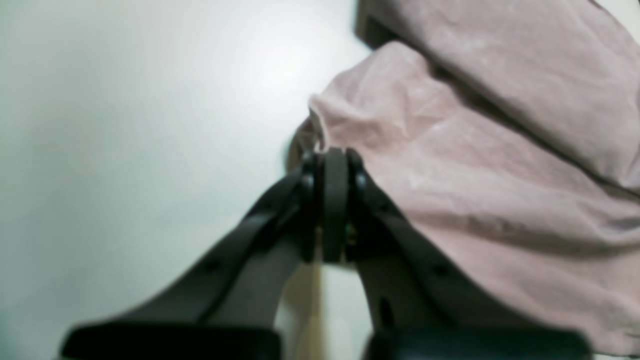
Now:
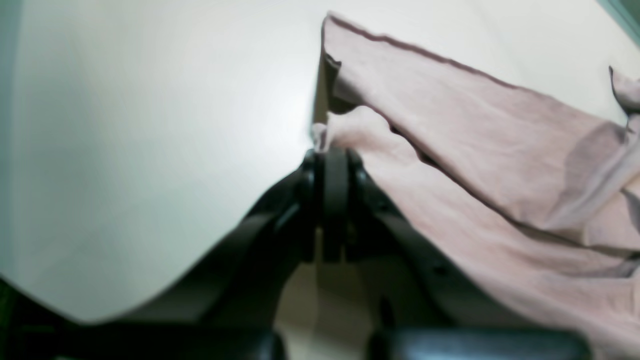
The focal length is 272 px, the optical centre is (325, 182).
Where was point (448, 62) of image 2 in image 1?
out of view
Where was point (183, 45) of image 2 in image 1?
out of view
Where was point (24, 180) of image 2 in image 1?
out of view
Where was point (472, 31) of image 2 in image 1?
out of view
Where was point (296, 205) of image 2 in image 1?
on the gripper
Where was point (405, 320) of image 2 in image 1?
on the gripper
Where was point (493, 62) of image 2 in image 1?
out of view
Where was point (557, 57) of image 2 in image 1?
out of view
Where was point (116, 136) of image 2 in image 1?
out of view
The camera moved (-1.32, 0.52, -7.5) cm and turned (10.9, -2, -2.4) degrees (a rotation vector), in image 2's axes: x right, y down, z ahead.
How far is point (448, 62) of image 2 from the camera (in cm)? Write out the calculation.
Match in image 1: out of view, so can't triangulate
Depth ~ 26.9 cm
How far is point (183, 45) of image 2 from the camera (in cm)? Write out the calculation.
Match in image 1: out of view, so can't triangulate
Depth ~ 21.0 cm
